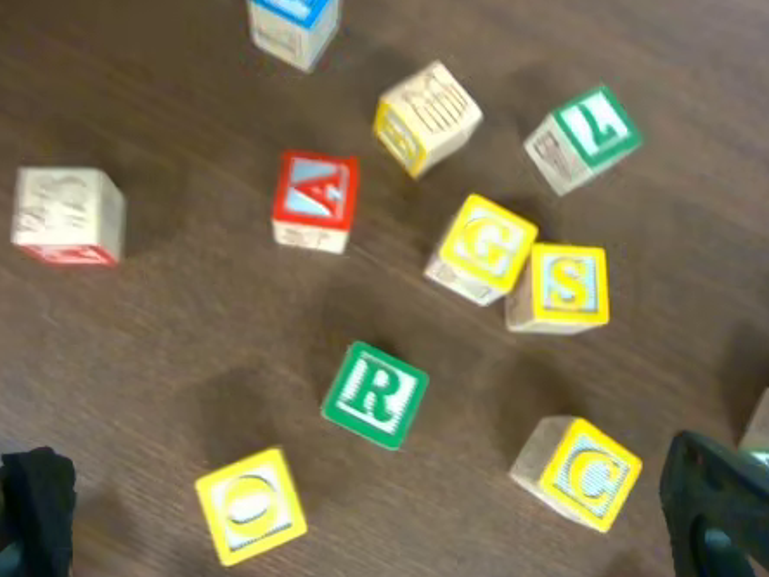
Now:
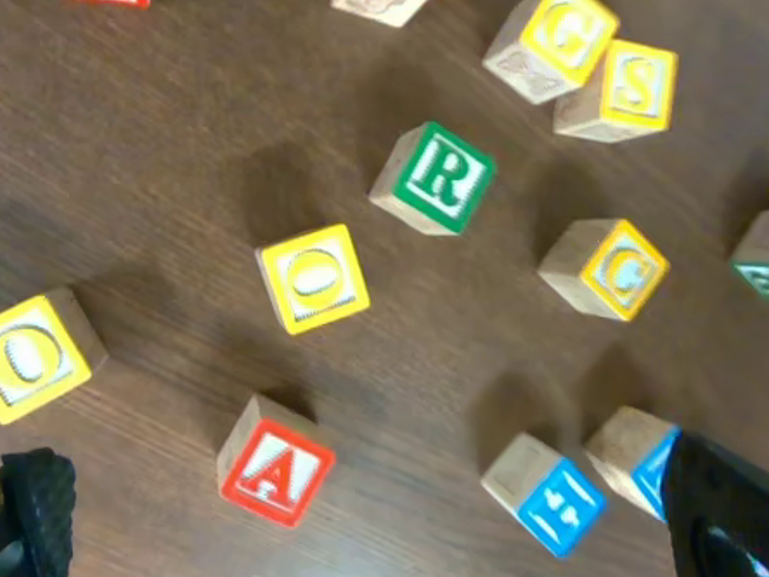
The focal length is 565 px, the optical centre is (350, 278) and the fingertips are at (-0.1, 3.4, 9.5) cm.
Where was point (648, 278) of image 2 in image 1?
[620, 480]
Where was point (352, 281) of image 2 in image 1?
[287, 507]
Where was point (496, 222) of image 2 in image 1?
[457, 427]
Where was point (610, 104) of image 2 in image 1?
[543, 305]
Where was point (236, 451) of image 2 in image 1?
out of view
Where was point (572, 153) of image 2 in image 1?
[531, 348]
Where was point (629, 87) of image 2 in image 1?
[560, 286]
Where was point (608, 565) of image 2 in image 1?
out of view
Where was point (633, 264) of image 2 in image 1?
[599, 466]
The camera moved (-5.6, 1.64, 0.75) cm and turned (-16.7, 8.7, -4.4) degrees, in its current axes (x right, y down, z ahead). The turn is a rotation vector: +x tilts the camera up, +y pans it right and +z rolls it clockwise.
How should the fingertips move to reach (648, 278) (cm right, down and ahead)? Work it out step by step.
In image 1: (620, 480)
Lens distortion: small
Corrected for the turn = (620, 480) rotated by (16.7, -8.7, 4.4) degrees = (500, 316)
Disparity in x = 500 - 648 = -148 px
Pixels from centre = 500 - 350 = 150 px
Depth = (focal length * move right - pixels from centre * move ahead) / disparity = (565 * (-5.6) - 150 * 0.75) / (-148) = (-3164 - 112.5) / (-148) = -3276.5 / (-148) = 22.1 cm
Right of the camera = (x - centre x) * depth / focal length = (648 - 350) * 22.1 / 565 = 11.7 cm
Down from the camera = (y - centre y) * depth / focal length = (278 - 278) * 22.1 / 565 = 0.0 cm
From the fingertips = (right, down, depth) - fingertips = (11.7, 0.0, 22.1) - (-0.1, 3.4, 9.5) = (11.8, -3.4, 12.6) cm
If I closed now, would that point be between the fingertips? no
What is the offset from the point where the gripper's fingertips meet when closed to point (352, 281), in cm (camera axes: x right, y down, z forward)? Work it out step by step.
In image 1: (287, 507)
Lens distortion: small
Corrected for the turn = (287, 507) rotated by (16.7, -8.7, 4.4) degrees = (194, 326)
Disparity in x = 194 - 352 = -158 px
Pixels from centre = 194 - 350 = -156 px
Depth = (focal length * move right - pixels from centre * move ahead) / disparity = (565 * (-5.6) - (-156) * 0.75) / (-158) = (-3164 - (-117)) / (-158) = -3047 / (-158) = 19.3 cm
Right of the camera = (x - centre x) * depth / focal length = (352 - 350) * 19.3 / 565 = 0.1 cm
Down from the camera = (y - centre y) * depth / focal length = (281 - 278) * 19.3 / 565 = 0.1 cm
From the fingertips = (right, down, depth) - fingertips = (0.1, 0.1, 19.3) - (-0.1, 3.4, 9.5) = (0.2, -3.3, 9.8) cm
If I closed now, would that point be between the fingertips? no
